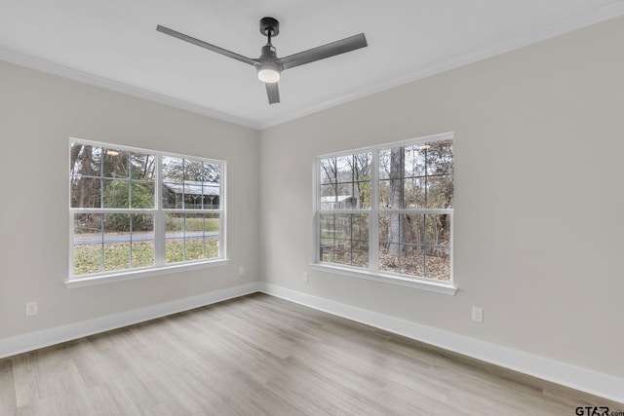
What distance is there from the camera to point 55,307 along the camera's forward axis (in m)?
2.82

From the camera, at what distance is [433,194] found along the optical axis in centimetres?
291

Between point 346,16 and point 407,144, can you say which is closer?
point 346,16

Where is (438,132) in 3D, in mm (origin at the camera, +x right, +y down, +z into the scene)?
(1236, -735, 2797)

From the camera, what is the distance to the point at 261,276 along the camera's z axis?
15.2ft

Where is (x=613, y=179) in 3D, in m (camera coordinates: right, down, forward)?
(2.11, -0.20, 2.00)

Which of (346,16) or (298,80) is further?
(298,80)

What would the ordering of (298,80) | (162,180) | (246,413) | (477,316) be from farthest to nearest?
(162,180) → (298,80) → (477,316) → (246,413)

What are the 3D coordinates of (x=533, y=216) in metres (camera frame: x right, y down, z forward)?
(1.78, 0.07, 2.30)

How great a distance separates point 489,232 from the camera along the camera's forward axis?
98.7 inches

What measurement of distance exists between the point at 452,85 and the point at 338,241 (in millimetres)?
2152

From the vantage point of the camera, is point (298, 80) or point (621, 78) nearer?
point (621, 78)

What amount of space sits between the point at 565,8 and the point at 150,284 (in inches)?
183

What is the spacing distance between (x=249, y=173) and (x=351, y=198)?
1823 millimetres

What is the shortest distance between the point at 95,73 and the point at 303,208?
2764 millimetres

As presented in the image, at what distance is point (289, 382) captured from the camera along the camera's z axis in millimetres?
2184

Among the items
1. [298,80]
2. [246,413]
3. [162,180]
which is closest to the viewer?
[246,413]

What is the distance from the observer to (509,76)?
2.40 m

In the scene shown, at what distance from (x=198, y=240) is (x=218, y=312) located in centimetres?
103

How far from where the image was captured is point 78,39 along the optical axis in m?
2.36

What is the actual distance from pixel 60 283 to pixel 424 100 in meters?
4.09

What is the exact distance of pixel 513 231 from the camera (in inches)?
94.0

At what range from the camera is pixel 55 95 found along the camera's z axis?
9.27ft
